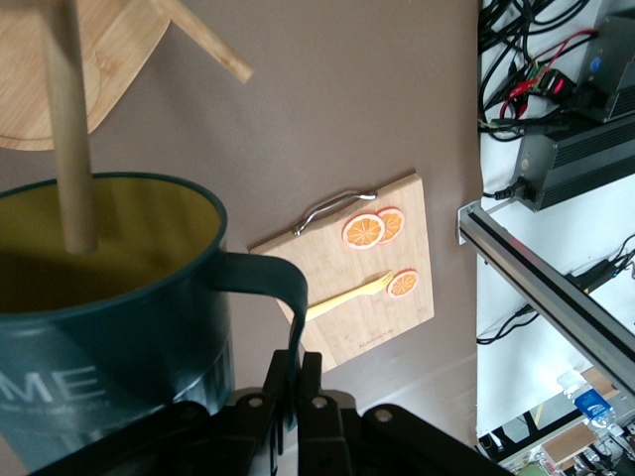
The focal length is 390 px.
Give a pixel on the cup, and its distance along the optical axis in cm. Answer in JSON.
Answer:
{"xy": [110, 338], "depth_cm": 9.4}

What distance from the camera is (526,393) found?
131.8cm

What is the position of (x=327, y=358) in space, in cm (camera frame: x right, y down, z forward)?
(1.3, 20.4, 67.4)

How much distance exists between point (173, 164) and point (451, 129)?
1.095 feet

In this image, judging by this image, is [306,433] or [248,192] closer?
[306,433]

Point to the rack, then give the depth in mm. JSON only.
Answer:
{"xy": [69, 149], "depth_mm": 112}

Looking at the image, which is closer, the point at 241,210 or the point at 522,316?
the point at 241,210

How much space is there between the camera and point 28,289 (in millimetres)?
146

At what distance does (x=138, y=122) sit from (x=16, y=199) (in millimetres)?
236

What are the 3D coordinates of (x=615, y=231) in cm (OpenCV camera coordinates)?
(64.7, -2.3, 83.5)

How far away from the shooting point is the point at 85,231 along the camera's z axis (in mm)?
123

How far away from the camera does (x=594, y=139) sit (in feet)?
1.71

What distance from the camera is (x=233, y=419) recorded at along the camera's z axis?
112 millimetres

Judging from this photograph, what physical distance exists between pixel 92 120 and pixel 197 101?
0.295ft

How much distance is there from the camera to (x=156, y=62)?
324 millimetres

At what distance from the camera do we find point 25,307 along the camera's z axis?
0.477ft

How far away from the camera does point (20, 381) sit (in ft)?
0.30

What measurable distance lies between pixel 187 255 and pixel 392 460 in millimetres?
101

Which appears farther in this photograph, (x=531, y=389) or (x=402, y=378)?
(x=531, y=389)
